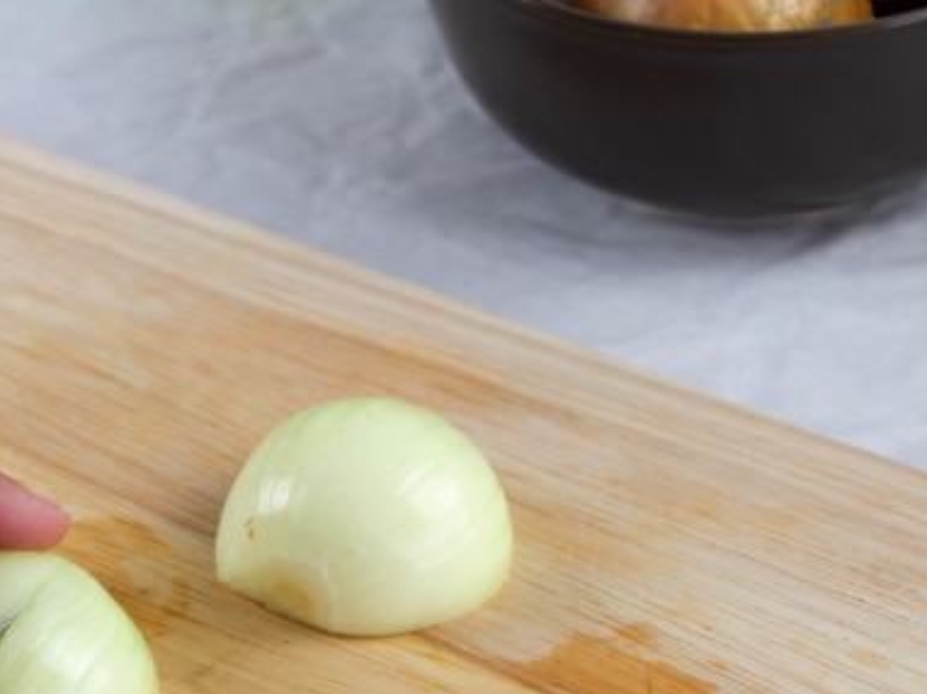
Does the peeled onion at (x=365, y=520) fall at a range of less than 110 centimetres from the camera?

Yes.

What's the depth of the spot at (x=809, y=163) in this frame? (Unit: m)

Approximately 0.760 metres.

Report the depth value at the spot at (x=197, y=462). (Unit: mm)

About 738 millimetres.

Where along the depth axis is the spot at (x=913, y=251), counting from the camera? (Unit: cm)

Estimated at 82.3 centimetres.

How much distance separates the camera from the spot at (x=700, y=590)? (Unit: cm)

Roughly 69.1 centimetres from the viewpoint.

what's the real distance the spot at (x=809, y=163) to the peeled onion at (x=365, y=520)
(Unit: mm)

~181 millimetres

